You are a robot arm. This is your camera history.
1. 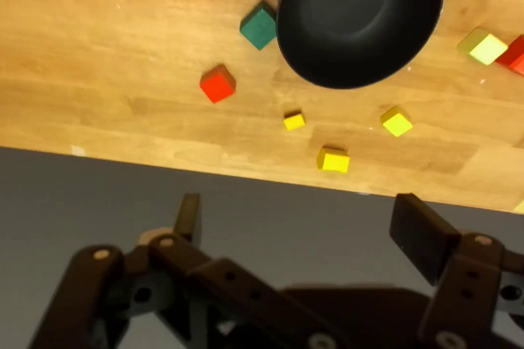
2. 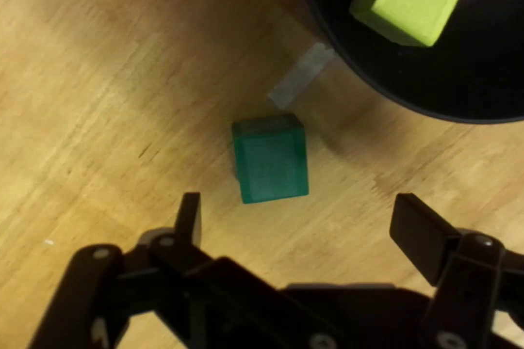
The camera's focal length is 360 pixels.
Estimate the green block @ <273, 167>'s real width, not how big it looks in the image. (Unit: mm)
37
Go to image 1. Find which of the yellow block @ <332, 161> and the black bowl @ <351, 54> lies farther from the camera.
yellow block
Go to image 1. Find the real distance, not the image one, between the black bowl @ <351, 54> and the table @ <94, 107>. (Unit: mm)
392
